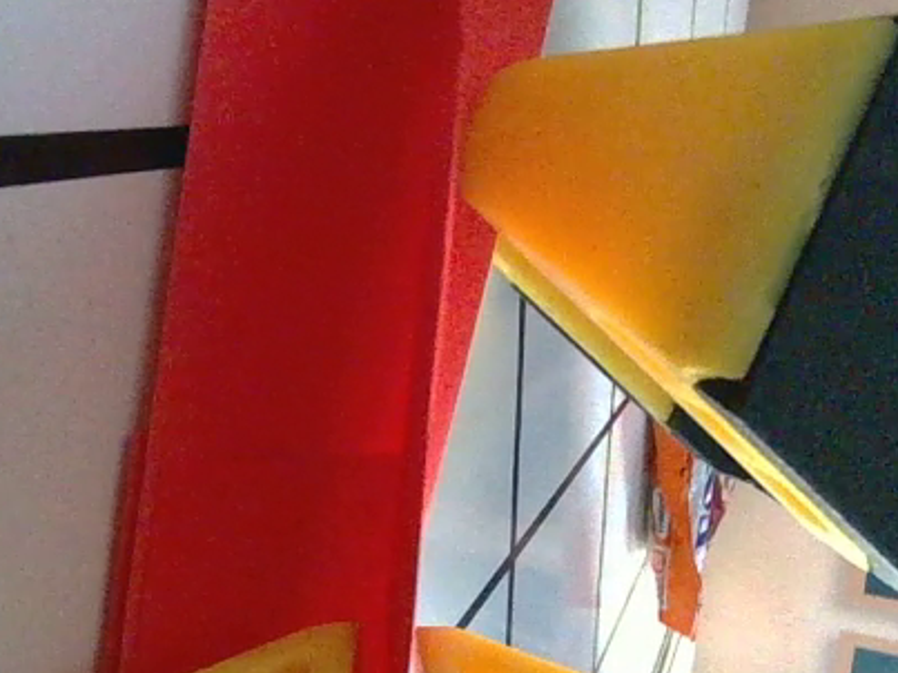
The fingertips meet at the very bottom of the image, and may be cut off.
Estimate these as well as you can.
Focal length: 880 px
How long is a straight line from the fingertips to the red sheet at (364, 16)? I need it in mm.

Distance is 73 mm.

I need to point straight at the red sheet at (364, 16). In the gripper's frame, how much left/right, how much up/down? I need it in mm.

The gripper should go 3 mm left and 61 mm up.

